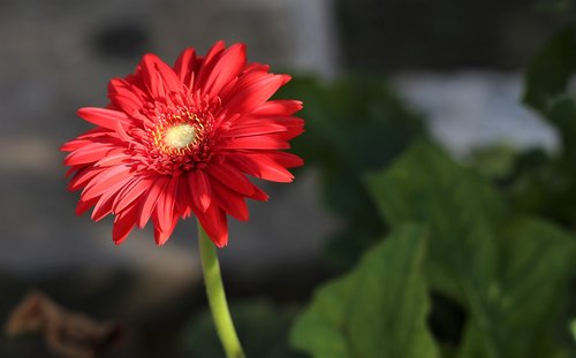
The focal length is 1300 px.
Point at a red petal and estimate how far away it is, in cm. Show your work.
Location: (165, 212)
Edge pixels: (159, 244), (172, 177)
Apparent span = √((172 - 159)² + (244 - 177)²) = 68 px
True span ≈ 2.7 cm
Depth = focal length · true span / apparent span = 1300 · 2.7 / 68 = 51.6 cm
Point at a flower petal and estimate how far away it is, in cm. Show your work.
Location: (104, 116)
Edge pixels: (77, 112), (129, 121)
Apparent span = √((129 - 77)² + (121 - 112)²) = 53 px
True span ≈ 2.2 cm
Depth = focal length · true span / apparent span = 1300 · 2.2 / 53 = 54.0 cm
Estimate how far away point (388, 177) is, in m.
0.796
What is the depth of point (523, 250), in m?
0.774
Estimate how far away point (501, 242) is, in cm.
79.0
